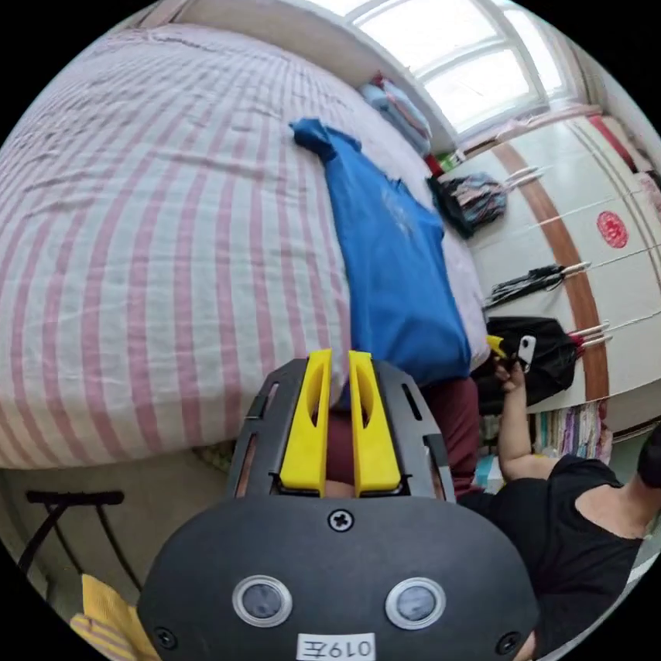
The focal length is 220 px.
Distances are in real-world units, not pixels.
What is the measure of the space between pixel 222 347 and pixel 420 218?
3.270 feet

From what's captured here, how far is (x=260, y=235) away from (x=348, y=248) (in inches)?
8.23

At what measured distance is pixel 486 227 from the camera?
2.206 metres

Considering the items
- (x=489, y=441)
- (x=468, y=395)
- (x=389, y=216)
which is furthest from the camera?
(x=489, y=441)

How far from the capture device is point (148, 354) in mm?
181

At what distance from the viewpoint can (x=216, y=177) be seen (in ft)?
0.967

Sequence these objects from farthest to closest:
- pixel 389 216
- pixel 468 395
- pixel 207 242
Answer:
1. pixel 468 395
2. pixel 389 216
3. pixel 207 242

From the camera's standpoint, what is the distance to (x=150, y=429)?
0.579 ft

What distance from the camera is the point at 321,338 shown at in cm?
35.6

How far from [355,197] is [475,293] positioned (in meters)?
1.274

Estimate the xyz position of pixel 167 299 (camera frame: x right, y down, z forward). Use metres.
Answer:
(-0.185, -0.040, 0.207)

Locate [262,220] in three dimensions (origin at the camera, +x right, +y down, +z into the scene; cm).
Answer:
(-11.4, -18.6, 33.3)

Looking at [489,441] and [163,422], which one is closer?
[163,422]

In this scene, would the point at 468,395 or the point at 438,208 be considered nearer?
the point at 468,395

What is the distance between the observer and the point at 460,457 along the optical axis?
26.43 inches

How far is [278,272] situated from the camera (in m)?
0.326

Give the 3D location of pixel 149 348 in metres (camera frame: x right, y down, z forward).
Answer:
(-0.191, 0.014, 0.183)

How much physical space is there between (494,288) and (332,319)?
2.711 metres

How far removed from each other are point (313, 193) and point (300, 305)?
0.989 ft

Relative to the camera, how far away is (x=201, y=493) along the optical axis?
0.713 m

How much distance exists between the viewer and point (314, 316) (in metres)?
0.356

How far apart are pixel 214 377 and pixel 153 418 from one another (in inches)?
3.45
